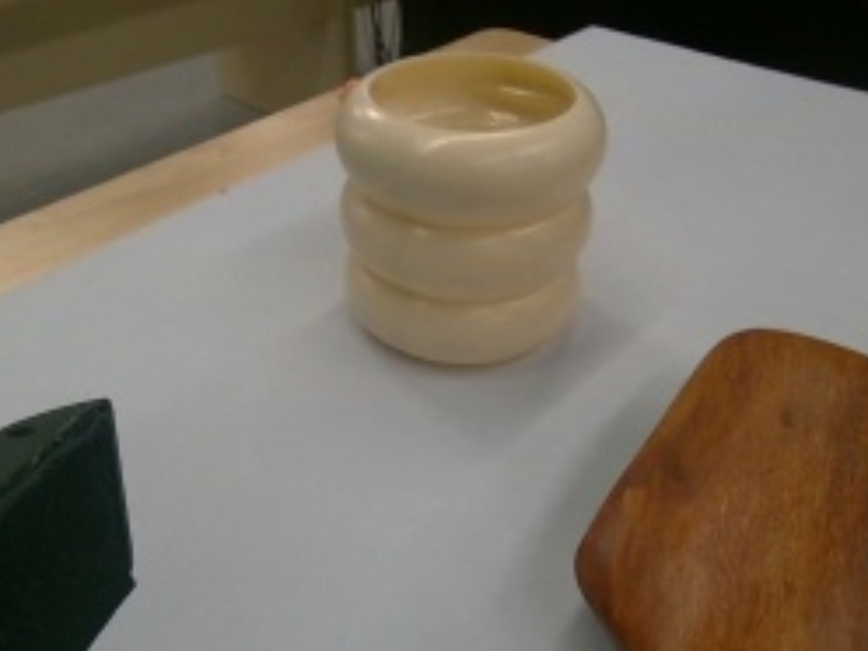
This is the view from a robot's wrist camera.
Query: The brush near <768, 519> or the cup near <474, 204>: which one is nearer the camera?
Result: The brush
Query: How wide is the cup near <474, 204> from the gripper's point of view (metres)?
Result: 0.097 metres
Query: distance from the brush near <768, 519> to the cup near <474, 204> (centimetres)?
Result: 14.0 centimetres
